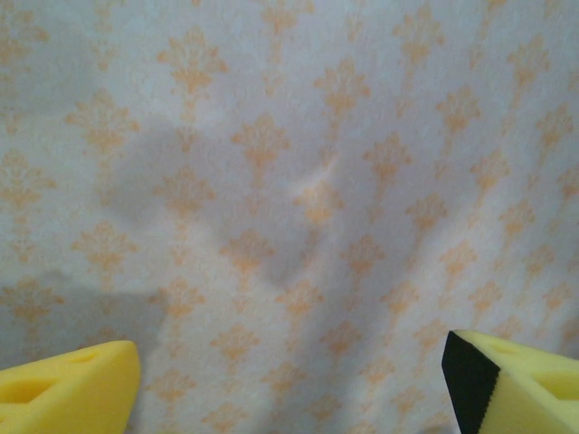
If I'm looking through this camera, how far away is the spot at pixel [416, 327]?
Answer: The spot at pixel [416, 327] sits about 50.1 cm away.
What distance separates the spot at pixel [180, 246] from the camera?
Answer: It's 37.0 cm away.
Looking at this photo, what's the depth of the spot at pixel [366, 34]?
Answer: It's roughly 33.9 cm from the lens.
